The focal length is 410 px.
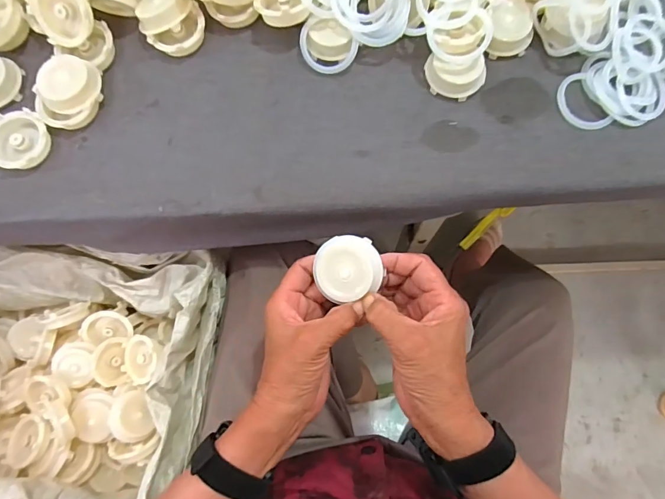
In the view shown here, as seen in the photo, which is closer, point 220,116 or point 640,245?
point 220,116

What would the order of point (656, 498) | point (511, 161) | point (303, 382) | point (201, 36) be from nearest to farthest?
point (303, 382), point (511, 161), point (201, 36), point (656, 498)

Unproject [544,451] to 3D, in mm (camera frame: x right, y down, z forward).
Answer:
(250, 238, 463)

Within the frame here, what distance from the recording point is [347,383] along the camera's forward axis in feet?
2.209

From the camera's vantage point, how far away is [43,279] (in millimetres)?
532

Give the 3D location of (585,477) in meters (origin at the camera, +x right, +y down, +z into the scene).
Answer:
(0.637, 0.573, 0.983)

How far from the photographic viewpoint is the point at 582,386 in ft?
3.343

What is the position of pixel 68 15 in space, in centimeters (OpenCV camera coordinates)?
(-25.4, -22.5, 41.8)

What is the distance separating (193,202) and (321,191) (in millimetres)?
123

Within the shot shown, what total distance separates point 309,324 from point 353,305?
0.137 feet

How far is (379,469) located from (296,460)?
0.085 meters

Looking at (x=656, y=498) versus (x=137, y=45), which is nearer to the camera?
(x=137, y=45)

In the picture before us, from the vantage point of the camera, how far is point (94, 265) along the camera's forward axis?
1.704 feet

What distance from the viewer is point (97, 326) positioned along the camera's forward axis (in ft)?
1.765

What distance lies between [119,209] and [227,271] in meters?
0.148

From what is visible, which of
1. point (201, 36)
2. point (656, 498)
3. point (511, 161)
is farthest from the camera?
point (656, 498)

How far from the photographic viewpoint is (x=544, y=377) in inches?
19.39

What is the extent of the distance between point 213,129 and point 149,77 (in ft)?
0.308

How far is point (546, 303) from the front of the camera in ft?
1.673

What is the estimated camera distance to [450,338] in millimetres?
302

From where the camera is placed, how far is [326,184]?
396 millimetres

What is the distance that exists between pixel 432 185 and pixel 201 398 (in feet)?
1.149
